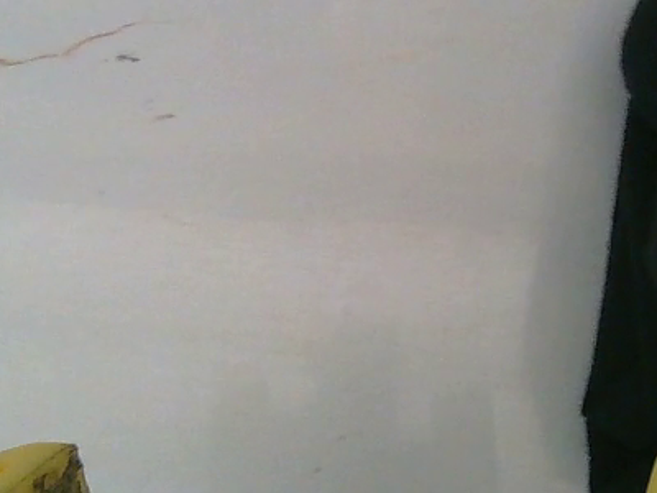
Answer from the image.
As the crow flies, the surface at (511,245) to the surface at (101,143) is 13.1 cm.
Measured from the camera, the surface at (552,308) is 19.2 cm away.
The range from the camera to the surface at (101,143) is 20.5 cm.
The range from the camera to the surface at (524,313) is 19.2 cm.
